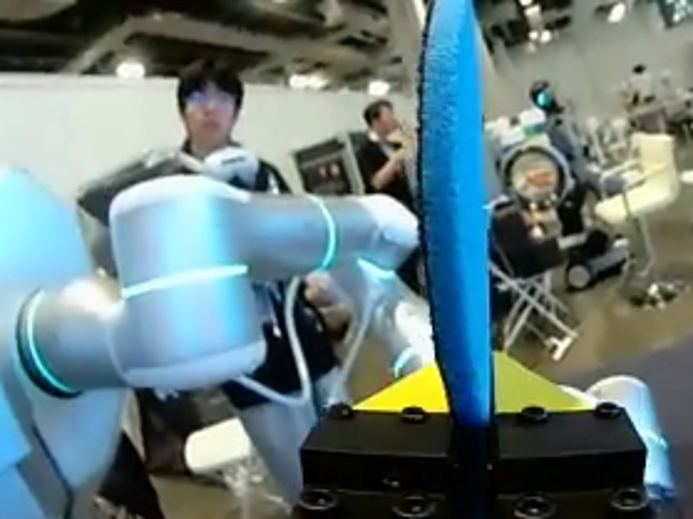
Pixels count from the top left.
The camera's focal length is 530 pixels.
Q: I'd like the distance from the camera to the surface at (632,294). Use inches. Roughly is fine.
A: 114in
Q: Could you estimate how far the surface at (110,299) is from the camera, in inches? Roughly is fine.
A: 18in
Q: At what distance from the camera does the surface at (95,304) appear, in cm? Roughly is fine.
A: 47cm
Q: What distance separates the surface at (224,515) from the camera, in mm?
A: 2275mm
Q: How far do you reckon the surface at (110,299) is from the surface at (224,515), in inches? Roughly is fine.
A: 87in
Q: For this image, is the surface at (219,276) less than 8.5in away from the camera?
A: no
